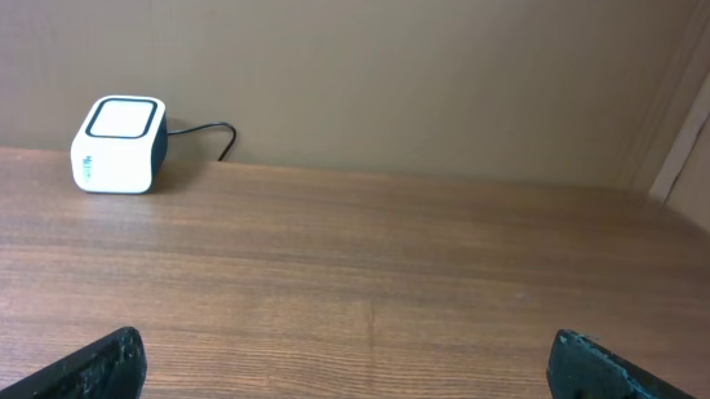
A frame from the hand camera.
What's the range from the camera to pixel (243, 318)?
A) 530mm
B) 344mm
B
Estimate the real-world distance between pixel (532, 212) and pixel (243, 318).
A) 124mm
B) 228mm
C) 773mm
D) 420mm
D
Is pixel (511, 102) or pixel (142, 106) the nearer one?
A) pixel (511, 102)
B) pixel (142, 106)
B
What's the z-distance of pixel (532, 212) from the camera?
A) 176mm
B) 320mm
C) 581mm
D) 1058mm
C
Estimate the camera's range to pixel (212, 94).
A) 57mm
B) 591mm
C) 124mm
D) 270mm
B
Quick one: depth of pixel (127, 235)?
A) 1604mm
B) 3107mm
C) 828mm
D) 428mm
D
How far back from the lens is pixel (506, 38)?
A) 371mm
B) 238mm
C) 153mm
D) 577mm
D
